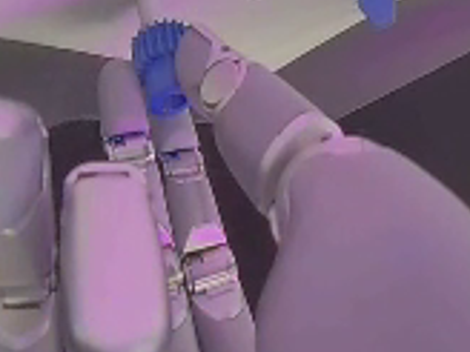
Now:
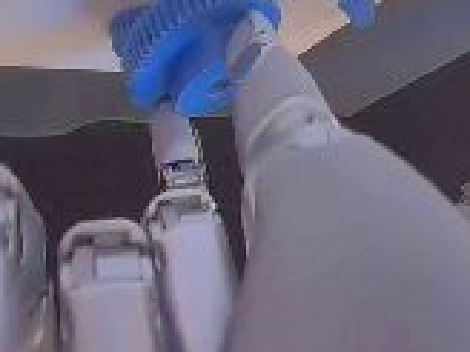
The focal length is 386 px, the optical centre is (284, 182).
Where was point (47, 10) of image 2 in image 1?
out of view
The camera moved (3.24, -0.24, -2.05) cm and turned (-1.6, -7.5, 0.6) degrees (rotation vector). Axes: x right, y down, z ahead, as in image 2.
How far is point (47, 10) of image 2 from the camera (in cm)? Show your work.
Same point in image 1: out of view, so can't triangulate
Depth by eye ≈ 12.7 cm
